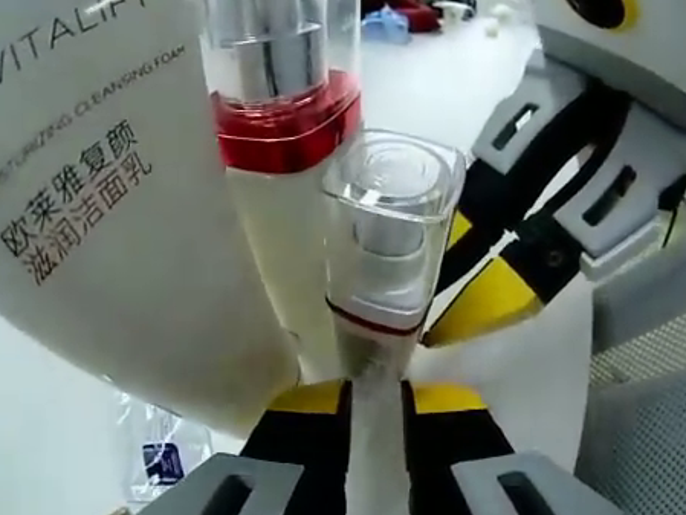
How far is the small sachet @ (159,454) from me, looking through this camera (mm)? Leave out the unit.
123
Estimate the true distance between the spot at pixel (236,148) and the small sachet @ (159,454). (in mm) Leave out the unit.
155
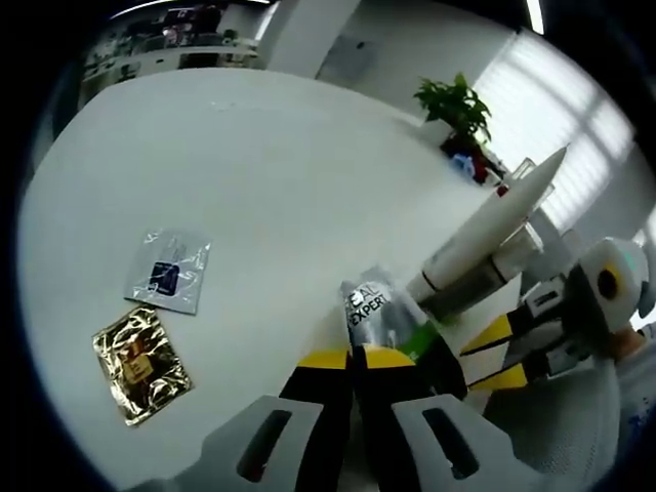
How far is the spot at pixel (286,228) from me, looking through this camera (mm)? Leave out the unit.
185
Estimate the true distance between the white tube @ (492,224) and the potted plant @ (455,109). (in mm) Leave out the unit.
807
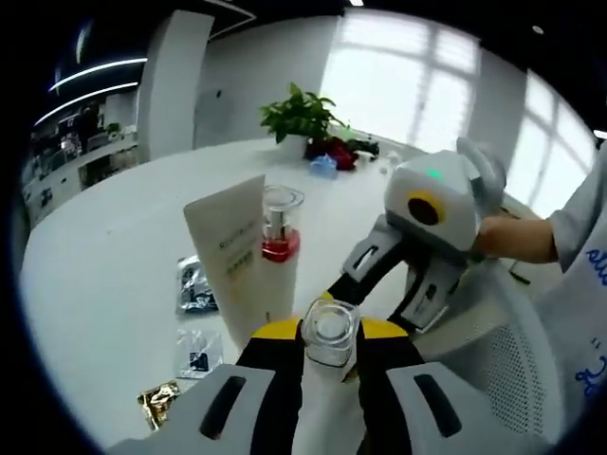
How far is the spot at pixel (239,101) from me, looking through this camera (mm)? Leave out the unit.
2144
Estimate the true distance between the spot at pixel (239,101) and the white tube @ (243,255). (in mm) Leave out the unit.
2944
